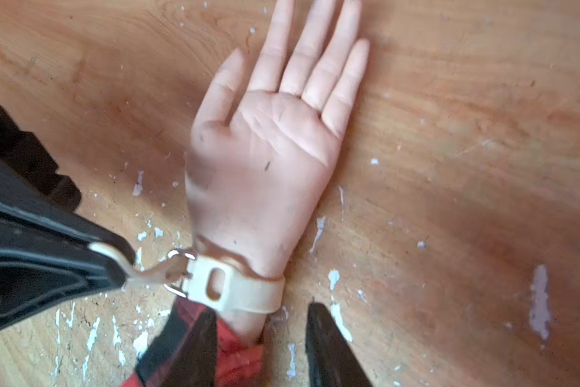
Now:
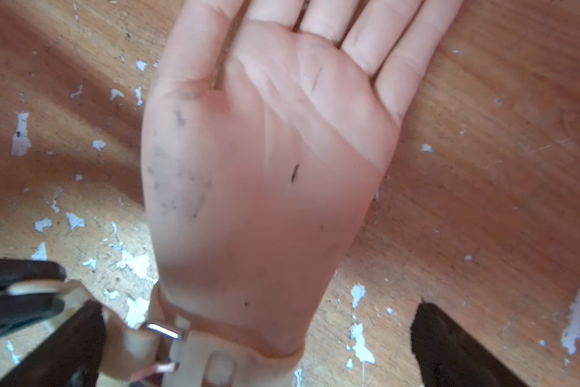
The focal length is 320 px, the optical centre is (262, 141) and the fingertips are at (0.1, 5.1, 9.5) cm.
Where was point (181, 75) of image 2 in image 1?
[204, 118]
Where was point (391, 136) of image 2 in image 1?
[331, 143]
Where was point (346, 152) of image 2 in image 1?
[299, 153]
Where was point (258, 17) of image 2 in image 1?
[251, 89]
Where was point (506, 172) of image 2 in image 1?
[440, 172]
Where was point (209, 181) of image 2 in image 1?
[216, 169]
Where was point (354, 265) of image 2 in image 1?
[329, 254]
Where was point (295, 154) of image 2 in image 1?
[268, 156]
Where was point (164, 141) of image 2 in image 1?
[193, 150]
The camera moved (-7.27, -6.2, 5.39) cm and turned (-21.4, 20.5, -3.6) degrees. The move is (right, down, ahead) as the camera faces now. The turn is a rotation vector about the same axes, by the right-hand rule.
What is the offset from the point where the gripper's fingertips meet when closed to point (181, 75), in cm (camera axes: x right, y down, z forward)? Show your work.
Same point in image 1: (204, 118)
Lens distortion: small
Corrected for the turn = (204, 118) rotated by (21.4, -20.5, 3.6) degrees = (61, -37)
Disparity in x = 61 - 181 = -120 px
Pixels from centre = 61 - 262 = -201 px
Depth = (focal length · move right - pixels from centre · move ahead) / disparity = (320 · (-7.27) - (-201) · 5.39) / (-120) = (-2326.4 - (-1083.39)) / (-120) = -1243.01 / (-120) = 10.4 cm
Right of the camera = (x - centre x) · depth / focal length = (181 - 262) · 10.4 / 320 = -2.6 cm
Down from the camera = (y - centre y) · depth / focal length = (75 - 141) · 10.4 / 320 = -2.1 cm
From the fingertips = (right, down, depth) - fingertips = (-2.6, -2.1, 10.4) - (0.1, 5.1, 9.5) = (-2.7, -7.2, 0.9) cm
Would the fingertips close on that exact spot? no
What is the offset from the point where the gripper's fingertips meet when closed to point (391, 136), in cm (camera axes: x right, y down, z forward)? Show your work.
Same point in image 1: (331, 143)
Lens distortion: small
Corrected for the turn = (331, 143) rotated by (21.4, -20.5, 3.6) degrees = (218, 18)
Disparity in x = 218 - 391 = -173 px
Pixels from centre = 218 - 262 = -44 px
Depth = (focal length · move right - pixels from centre · move ahead) / disparity = (320 · (-7.27) - (-44) · 5.39) / (-173) = (-2326.4 - (-237.16)) / (-173) = -2089.24 / (-173) = 12.1 cm
Right of the camera = (x - centre x) · depth / focal length = (391 - 262) · 12.1 / 320 = 4.9 cm
Down from the camera = (y - centre y) · depth / focal length = (136 - 141) · 12.1 / 320 = -0.2 cm
From the fingertips = (right, down, depth) - fingertips = (4.9, -0.2, 12.1) - (0.1, 5.1, 9.5) = (4.8, -5.3, 2.6) cm
Would the fingertips close on that exact spot? no
